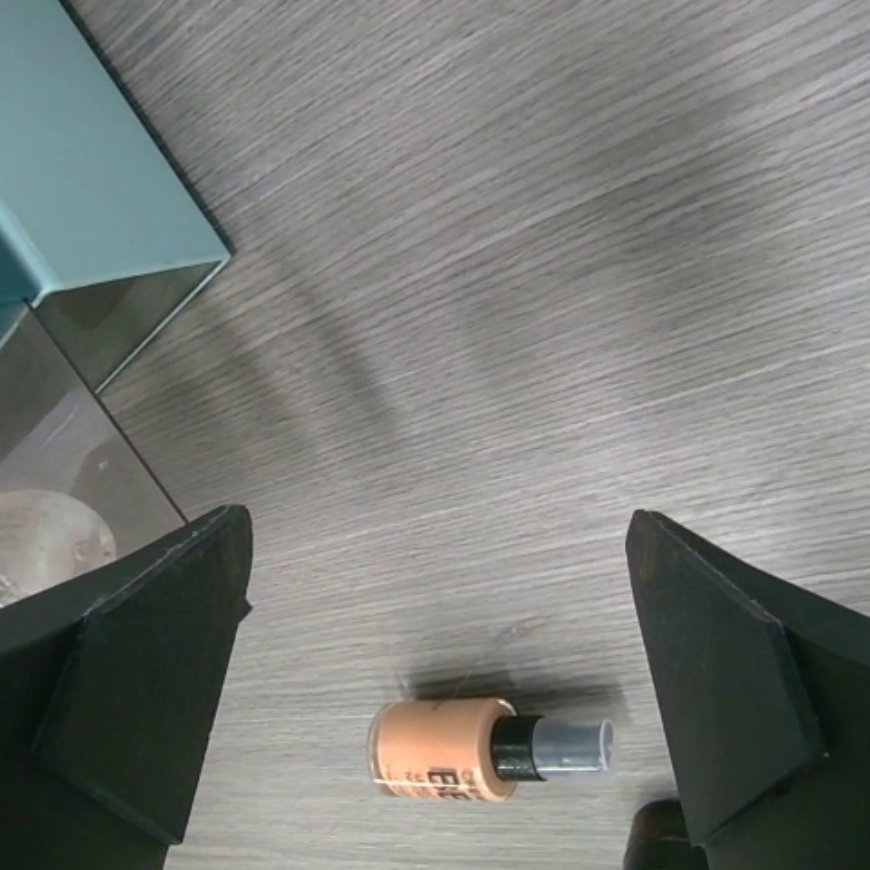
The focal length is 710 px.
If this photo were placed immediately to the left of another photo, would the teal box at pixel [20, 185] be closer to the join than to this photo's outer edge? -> no
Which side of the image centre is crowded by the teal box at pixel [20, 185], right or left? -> left
